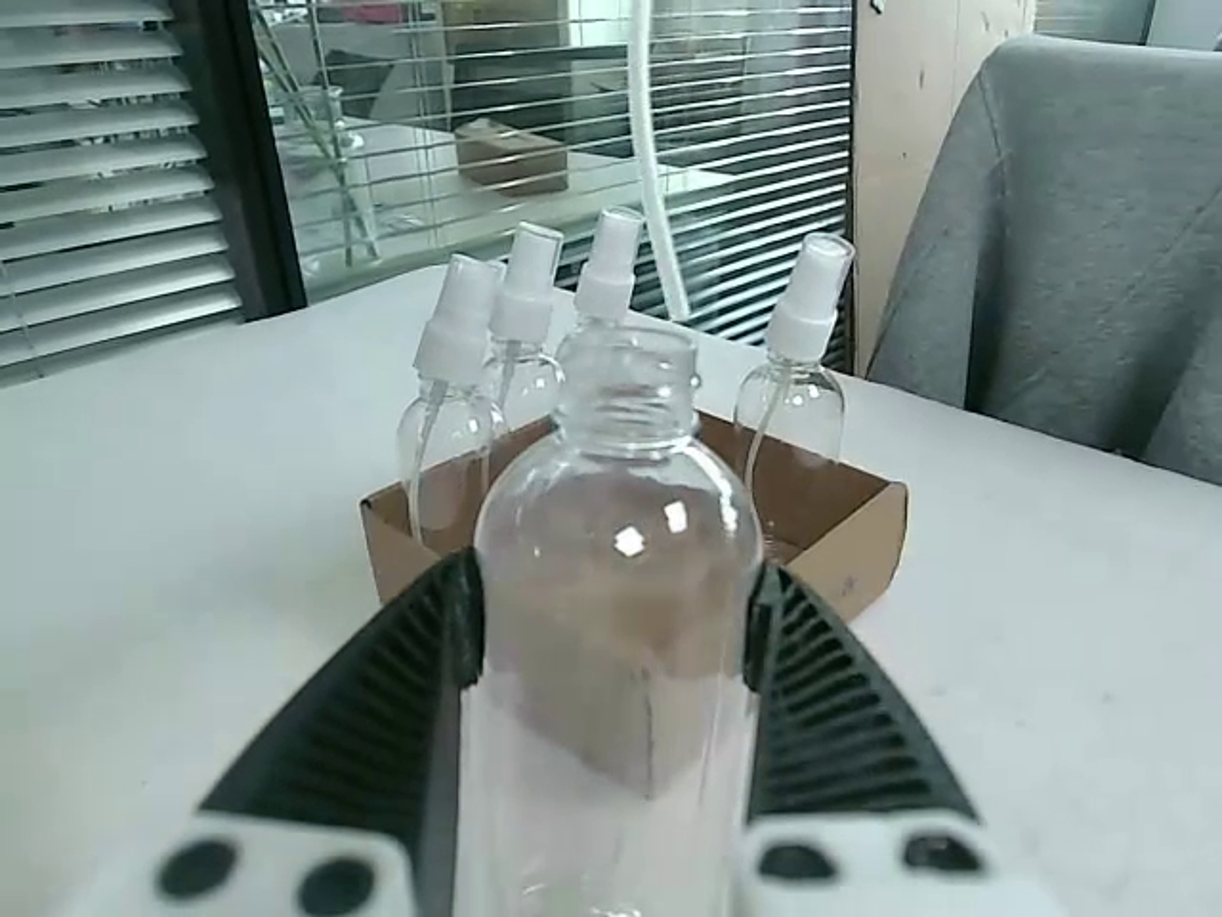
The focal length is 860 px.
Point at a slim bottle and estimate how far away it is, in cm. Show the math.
Location: (451, 421)
Endpoints: (422, 542), (490, 263)
Apparent span = √((490 - 422)² + (542 - 263)²) = 287 px
Actual span ≈ 10.3 cm
Distance from the camera = focal length · actual span / apparent span = 860 · 10.3 / 287 = 30.9 cm
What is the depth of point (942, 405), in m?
0.509
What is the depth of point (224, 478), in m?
0.448
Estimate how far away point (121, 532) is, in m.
0.406
